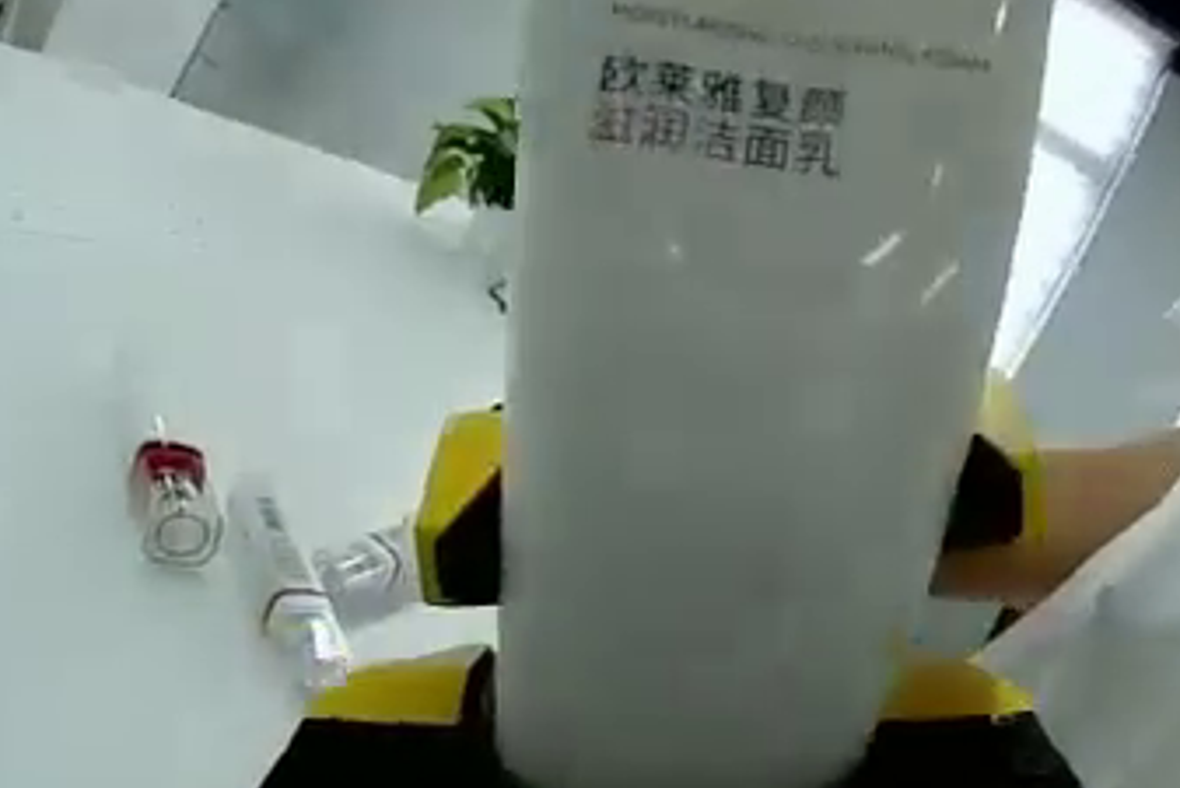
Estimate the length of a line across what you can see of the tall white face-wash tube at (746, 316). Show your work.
Physical size ≈ 4.6 cm
Edges: (517, 291), (987, 343)
Apparent size = √((987 - 517)² + (343 - 291)²) = 473 px
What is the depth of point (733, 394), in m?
0.064
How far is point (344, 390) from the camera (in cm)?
55.3
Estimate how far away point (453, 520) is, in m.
0.078
